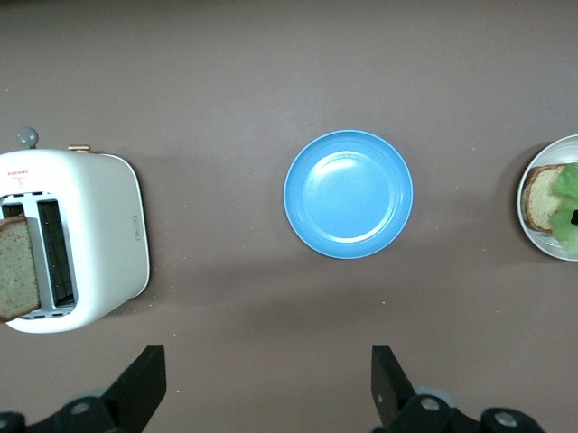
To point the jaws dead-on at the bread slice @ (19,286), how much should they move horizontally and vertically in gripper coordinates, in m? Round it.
left 0.30 / down 0.03
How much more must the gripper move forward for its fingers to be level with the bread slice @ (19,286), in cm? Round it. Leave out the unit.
22
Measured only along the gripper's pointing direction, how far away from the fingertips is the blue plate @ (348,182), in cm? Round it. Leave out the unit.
40
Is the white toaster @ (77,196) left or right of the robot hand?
left
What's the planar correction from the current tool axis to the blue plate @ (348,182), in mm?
right 98 / up 87
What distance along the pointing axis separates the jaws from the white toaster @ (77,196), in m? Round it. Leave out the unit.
0.25
